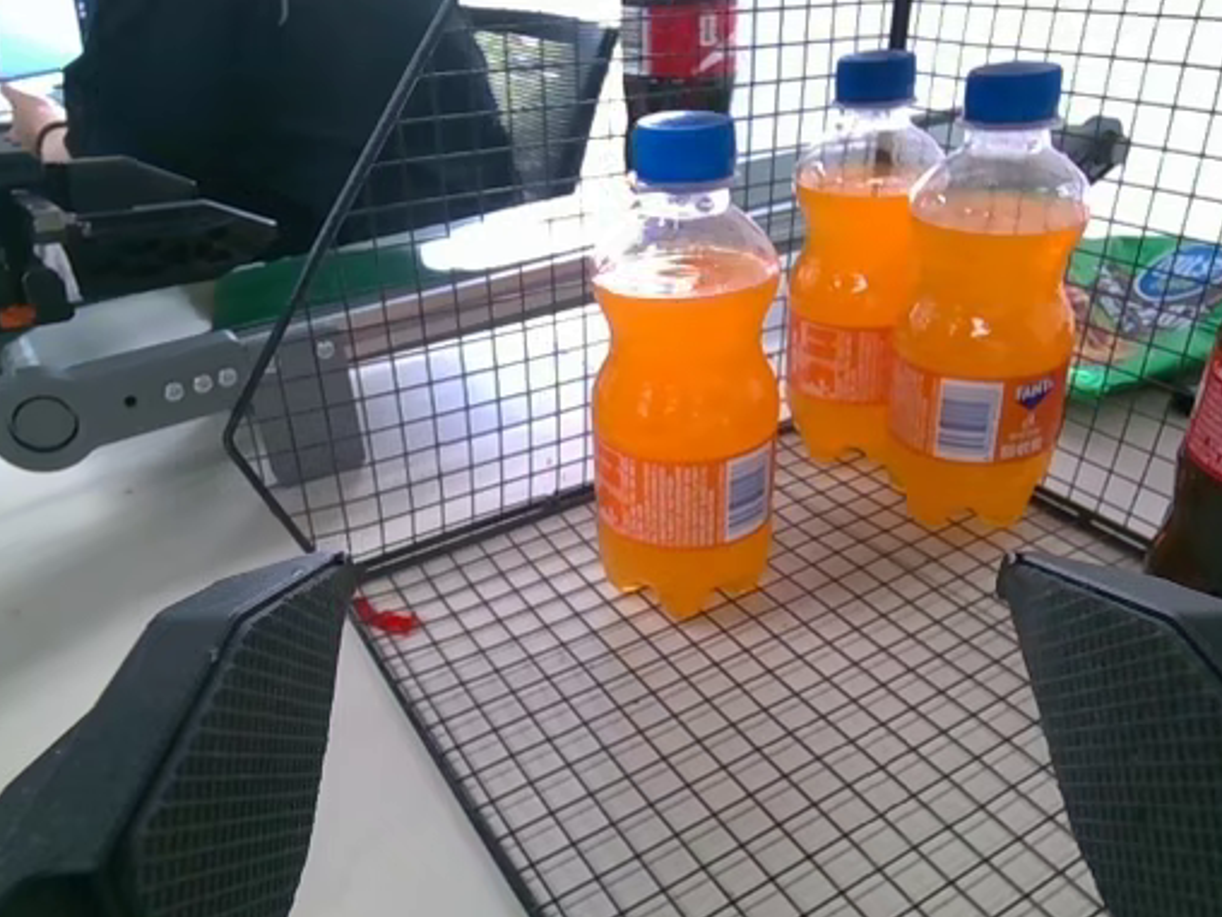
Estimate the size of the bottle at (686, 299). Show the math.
Real size: about 15.9 cm
Edge pixels: (686, 114), (686, 617)
Size in the image = 617 - 114 = 503 px
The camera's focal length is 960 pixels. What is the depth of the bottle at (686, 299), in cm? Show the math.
Distance = focal length * real size / size in the image = 960 * 15.9 / 503 = 30.3 cm
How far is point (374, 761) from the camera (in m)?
0.29
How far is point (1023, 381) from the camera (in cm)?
32.5
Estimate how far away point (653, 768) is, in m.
0.28
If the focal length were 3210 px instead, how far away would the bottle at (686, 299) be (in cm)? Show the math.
Distance = focal length * real size / size in the image = 3210 * 15.9 / 503 = 101.5 cm
